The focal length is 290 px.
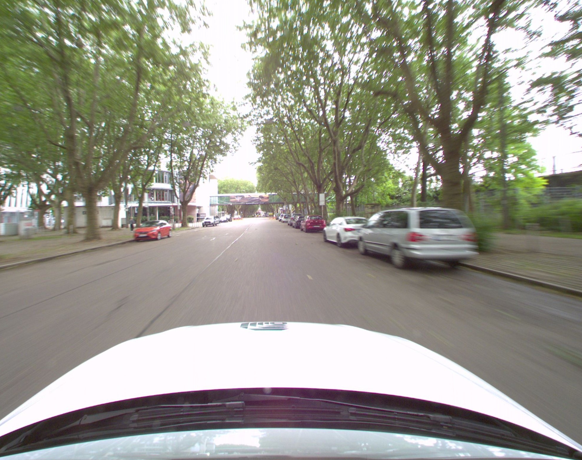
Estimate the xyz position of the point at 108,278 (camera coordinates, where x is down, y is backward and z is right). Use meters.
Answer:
(1.24, -6.97, -4.70)

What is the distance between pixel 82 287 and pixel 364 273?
6811 millimetres

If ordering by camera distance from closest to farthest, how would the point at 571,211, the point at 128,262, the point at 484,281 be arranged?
the point at 484,281 → the point at 128,262 → the point at 571,211

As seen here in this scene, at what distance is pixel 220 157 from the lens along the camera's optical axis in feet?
149

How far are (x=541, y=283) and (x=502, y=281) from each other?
65 cm

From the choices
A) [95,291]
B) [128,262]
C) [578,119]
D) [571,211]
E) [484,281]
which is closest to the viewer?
[95,291]

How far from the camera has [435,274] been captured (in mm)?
7701

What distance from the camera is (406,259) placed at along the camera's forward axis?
327 inches

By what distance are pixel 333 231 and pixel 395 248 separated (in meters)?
6.16

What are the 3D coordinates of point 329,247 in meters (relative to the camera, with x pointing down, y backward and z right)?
(0.78, -13.63, 1.70)

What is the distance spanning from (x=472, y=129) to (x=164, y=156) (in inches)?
1927

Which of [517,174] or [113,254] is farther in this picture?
[517,174]

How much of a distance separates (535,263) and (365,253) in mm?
4595

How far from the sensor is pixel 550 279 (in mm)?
6795

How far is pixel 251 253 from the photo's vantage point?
11.3m

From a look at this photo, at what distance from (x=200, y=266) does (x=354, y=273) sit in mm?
4372

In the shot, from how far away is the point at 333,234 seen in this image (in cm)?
1481

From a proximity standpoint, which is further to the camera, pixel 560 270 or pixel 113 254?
pixel 113 254

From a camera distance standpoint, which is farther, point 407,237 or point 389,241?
point 389,241

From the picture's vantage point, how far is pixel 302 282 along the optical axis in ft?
21.7

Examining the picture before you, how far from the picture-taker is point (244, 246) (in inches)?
540

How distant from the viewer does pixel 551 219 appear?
17.0 m

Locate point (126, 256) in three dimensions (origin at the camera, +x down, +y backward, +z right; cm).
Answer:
(107, -1120, -681)
